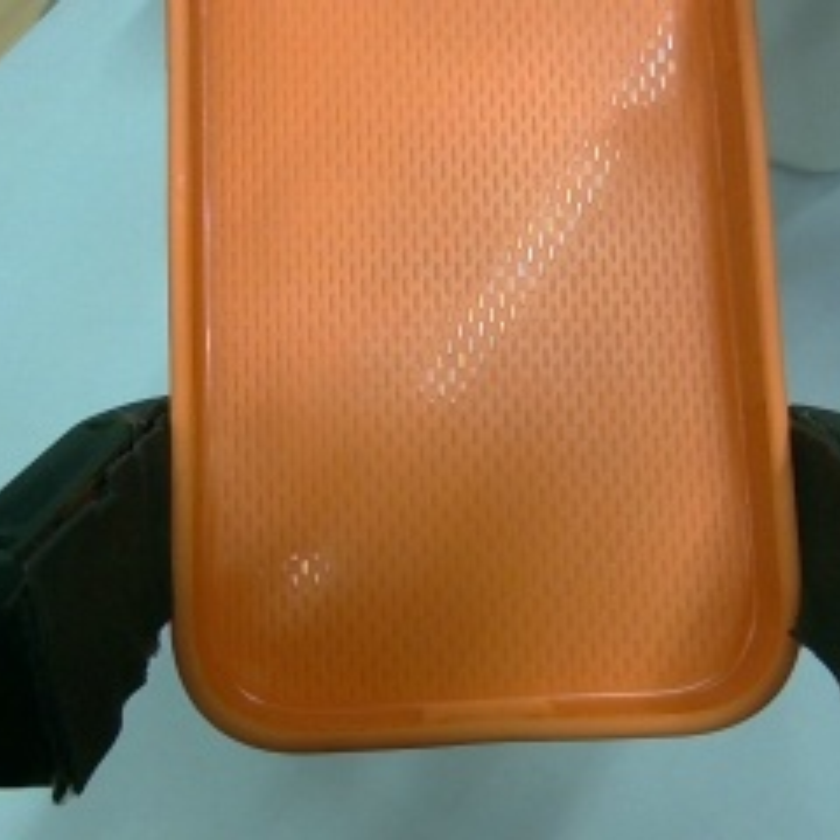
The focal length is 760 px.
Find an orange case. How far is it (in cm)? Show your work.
Pixel: (484, 547)
Opposite edges: (176, 375), (778, 369)
Size in pixels = √((778 − 176)² + (375 − 369)²) = 602 px
True size ≈ 7.0 cm
Distance from the camera = focal length × true size / size in pixels = 760 × 7.0 / 602 = 8.8 cm
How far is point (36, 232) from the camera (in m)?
0.309
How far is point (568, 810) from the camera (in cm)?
19.4
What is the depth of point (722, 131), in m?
0.094
